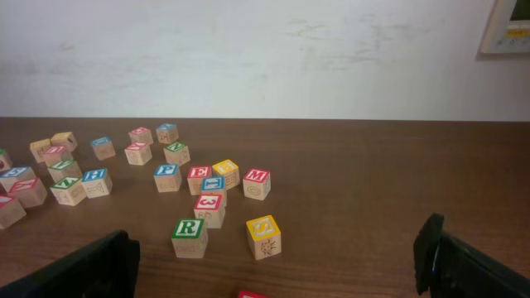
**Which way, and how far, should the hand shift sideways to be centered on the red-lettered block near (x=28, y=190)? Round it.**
Roughly 34 cm left for the red-lettered block near (x=28, y=190).

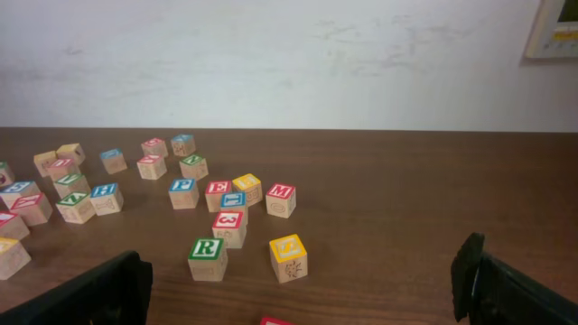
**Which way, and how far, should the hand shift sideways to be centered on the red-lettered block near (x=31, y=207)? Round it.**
Roughly 34 cm left for the red-lettered block near (x=31, y=207).

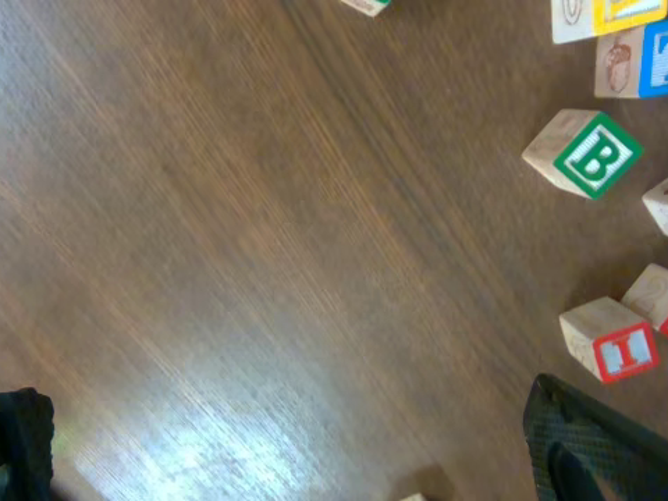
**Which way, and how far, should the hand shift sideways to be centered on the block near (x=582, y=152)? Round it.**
Roughly 14 cm right for the block near (x=582, y=152).

